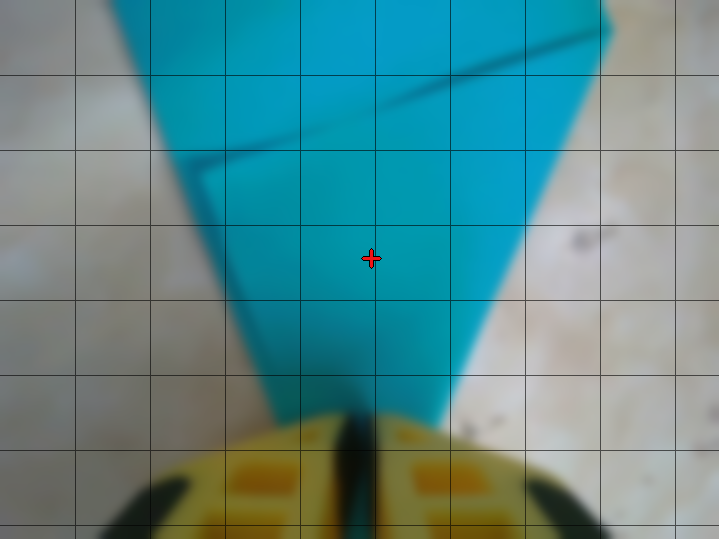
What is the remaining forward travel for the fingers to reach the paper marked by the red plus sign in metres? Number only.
0.012

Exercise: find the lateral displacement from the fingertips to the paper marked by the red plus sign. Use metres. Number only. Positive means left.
-0.003

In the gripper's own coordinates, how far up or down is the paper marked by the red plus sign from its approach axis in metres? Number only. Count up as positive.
0.035

